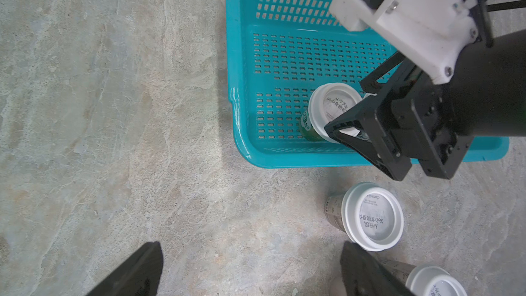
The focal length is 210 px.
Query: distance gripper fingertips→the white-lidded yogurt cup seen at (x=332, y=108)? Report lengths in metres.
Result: Approx. 0.208 m.
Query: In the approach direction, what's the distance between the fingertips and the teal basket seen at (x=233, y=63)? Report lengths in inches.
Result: Approx. 6.3 in.
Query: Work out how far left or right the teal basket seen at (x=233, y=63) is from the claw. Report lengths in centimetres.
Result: 2.1 cm to the left.
